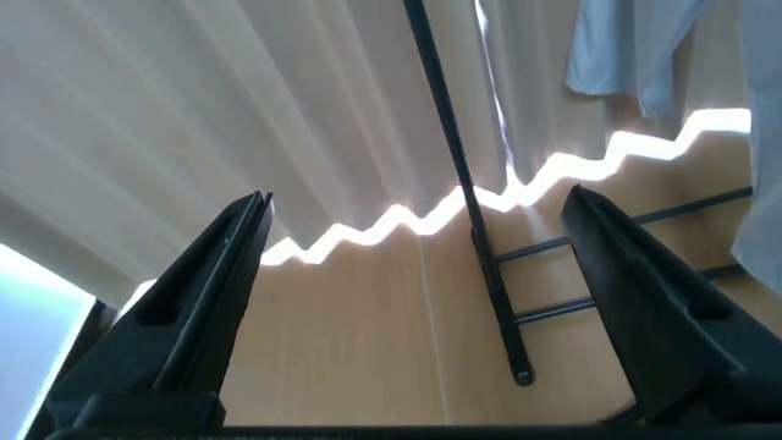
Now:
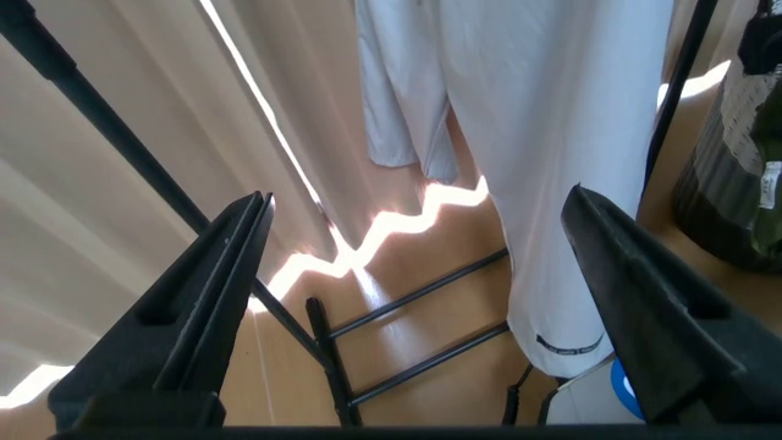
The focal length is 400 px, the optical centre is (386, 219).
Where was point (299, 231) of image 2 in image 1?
[476, 158]
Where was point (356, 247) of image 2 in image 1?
[526, 182]
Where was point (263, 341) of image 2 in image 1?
[426, 257]
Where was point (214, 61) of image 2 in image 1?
out of view
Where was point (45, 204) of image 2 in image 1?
[283, 94]
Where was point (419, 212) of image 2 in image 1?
[601, 157]
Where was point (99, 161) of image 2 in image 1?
[330, 59]
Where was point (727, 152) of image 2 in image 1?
out of view
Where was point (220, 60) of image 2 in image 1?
out of view
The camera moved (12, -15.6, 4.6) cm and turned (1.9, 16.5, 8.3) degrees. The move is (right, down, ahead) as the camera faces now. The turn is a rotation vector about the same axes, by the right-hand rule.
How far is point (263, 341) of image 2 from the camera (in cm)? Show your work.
In image 1: (426, 257)
Lens distortion: small
With the camera's turn undone = (426, 257) rotated by (-1.9, -16.5, -8.3) degrees = (316, 273)
Parallax in y = 273 - 341 = -68 px
Pixels from centre = 273 - 219 = 54 px
Depth = (focal length * move down - pixels from centre * move ahead) / parallax = (400 * (-15.6) - 54 * 4.6) / (-68) = (-6240 - 248.4) / (-68) = -6488.4 / (-68) = 95.4 cm
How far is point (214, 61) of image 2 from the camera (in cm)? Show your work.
In image 1: out of view, so can't triangulate
Estimated depth ~ 60.7 cm
